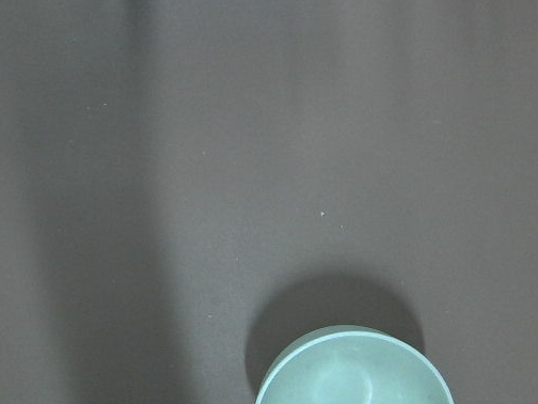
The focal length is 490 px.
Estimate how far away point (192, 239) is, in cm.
37.2
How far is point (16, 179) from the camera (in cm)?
37.0
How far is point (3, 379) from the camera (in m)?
0.375
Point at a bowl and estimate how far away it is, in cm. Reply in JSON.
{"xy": [338, 370], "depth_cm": 36.8}
